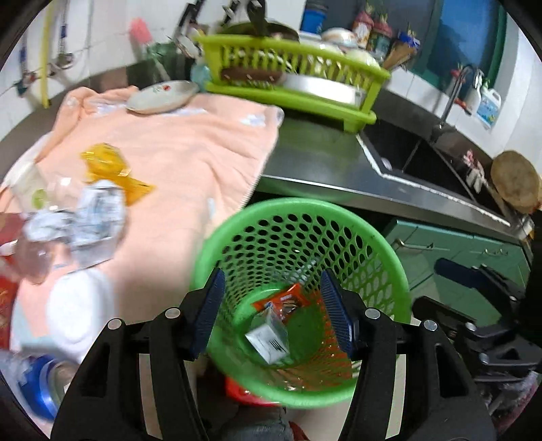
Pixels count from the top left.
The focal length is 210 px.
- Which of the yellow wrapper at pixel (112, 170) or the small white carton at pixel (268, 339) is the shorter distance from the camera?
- the yellow wrapper
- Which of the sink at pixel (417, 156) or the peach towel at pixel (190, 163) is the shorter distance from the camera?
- the peach towel
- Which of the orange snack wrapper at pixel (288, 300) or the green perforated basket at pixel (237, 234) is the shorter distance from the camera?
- the green perforated basket
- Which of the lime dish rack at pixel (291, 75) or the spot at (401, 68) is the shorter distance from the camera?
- the lime dish rack at pixel (291, 75)
